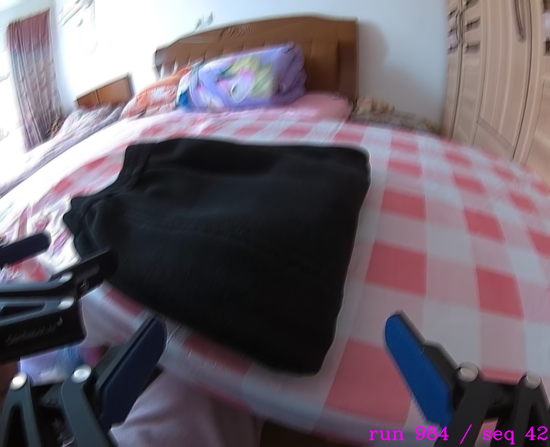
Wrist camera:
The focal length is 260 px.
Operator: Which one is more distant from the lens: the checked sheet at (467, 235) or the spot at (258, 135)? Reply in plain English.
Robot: The spot at (258, 135) is further away.
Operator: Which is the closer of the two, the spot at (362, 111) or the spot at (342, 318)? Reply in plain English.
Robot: I'd say the spot at (342, 318).
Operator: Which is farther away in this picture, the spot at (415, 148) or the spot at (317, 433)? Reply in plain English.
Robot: The spot at (415, 148), it's more distant.
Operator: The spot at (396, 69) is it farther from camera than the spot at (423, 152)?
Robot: yes
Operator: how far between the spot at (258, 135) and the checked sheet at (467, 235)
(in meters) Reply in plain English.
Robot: 0.435 m or so.
